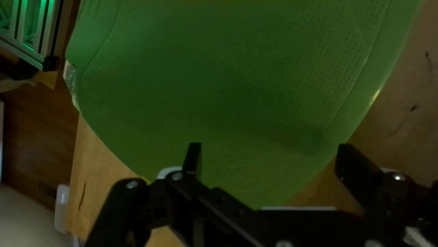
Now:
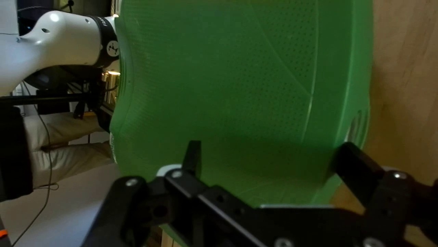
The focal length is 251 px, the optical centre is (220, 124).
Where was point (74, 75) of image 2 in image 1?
out of view
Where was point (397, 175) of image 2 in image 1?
on the gripper
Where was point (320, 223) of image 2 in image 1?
on the gripper
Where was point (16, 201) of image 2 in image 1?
out of view
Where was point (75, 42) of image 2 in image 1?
out of view
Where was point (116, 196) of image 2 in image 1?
on the gripper
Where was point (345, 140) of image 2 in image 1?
moved
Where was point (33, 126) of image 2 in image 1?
out of view
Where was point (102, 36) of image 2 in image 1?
out of view
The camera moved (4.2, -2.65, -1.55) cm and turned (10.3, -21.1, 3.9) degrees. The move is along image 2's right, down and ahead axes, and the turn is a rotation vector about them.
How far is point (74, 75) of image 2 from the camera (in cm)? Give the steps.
Same point in image 1: out of view, so can't triangulate
Depth by eye ~ 75.9 cm
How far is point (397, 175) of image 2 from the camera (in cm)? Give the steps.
Same point in image 1: it moves with the camera, so can't triangulate
Depth by eye ~ 11.7 cm
